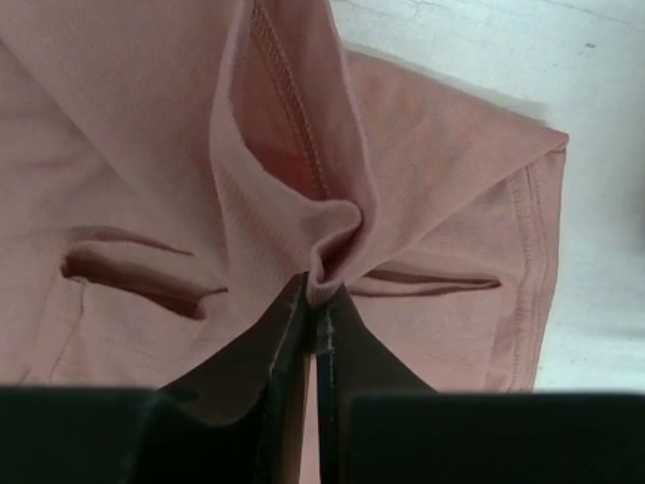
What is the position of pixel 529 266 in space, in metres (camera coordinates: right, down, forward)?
(0.076, 0.009, 0.212)

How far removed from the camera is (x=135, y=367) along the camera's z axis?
0.650ft

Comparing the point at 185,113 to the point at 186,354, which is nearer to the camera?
the point at 185,113

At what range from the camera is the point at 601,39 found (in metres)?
0.180

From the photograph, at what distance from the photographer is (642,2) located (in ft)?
0.576

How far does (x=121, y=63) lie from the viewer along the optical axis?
0.513ft

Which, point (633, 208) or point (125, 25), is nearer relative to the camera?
point (125, 25)

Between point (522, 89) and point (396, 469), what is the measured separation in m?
0.176

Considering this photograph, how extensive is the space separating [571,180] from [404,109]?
7.0 cm

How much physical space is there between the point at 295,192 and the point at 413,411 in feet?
0.420

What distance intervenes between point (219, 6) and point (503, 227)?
118 mm

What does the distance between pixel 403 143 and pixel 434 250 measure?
40 mm

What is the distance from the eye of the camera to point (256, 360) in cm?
9.1

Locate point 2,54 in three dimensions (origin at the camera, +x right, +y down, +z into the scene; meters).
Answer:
(-0.086, -0.051, 0.156)

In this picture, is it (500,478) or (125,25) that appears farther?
(125,25)

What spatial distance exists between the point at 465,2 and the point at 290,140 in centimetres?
6.7

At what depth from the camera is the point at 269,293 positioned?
0.567 ft

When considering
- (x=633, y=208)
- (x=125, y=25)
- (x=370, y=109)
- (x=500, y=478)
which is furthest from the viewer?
(x=633, y=208)

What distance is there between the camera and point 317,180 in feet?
0.572

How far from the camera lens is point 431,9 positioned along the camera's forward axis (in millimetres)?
170

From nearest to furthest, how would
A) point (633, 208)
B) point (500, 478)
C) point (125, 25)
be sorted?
point (500, 478) → point (125, 25) → point (633, 208)

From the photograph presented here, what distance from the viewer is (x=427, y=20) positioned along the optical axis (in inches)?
6.74

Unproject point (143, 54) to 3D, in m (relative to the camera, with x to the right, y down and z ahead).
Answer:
(-0.048, -0.051, 0.157)
